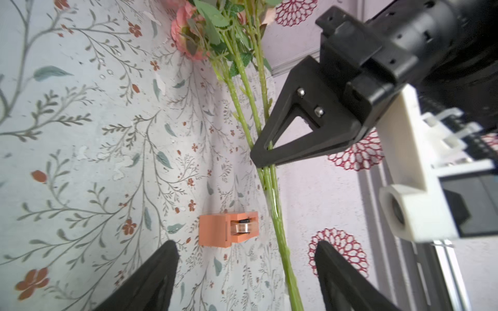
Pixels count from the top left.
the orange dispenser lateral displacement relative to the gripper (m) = left: 0.04
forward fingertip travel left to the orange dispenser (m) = 0.13
